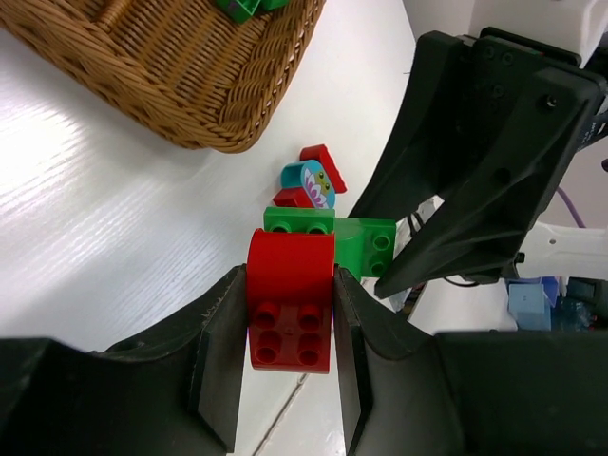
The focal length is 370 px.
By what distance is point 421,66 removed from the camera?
187mm

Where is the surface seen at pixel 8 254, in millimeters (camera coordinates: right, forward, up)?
(-189, 233, -16)

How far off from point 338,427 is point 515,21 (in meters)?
0.456

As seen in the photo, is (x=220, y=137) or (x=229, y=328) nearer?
(x=229, y=328)

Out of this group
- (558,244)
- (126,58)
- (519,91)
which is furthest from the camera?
(558,244)

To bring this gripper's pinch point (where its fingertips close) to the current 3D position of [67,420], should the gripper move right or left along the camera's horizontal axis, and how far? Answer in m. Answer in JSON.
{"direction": "left", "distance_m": 0.020}

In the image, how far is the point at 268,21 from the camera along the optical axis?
1.232 feet

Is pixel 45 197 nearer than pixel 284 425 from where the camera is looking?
Yes

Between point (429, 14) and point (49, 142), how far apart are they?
62.5 centimetres

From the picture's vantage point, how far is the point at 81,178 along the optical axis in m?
0.263

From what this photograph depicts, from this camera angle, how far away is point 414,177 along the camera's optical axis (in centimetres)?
21.5

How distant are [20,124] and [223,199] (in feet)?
0.523

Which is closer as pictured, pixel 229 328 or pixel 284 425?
pixel 229 328

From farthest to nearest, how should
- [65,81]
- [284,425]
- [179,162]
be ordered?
1. [284,425]
2. [179,162]
3. [65,81]

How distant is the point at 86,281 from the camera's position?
0.265m

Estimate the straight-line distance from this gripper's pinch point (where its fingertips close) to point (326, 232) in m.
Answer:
0.025

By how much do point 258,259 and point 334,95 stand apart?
1.245ft

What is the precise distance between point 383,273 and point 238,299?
0.095m

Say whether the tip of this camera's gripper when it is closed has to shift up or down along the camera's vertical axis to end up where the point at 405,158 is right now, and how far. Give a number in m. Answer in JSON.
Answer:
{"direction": "up", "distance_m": 0.056}

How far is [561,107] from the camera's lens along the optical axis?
0.139 metres

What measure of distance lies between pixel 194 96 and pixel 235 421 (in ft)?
0.901

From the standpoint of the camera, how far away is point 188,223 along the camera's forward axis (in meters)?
0.323

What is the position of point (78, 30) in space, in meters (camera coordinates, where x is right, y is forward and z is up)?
(-0.129, 0.207, 0.111)

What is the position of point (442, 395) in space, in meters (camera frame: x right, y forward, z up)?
(0.015, 0.042, -0.019)

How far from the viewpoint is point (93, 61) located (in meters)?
0.226

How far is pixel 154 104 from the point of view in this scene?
0.244 metres

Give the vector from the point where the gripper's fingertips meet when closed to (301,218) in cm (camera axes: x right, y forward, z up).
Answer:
(0.4, 1.3, 2.3)
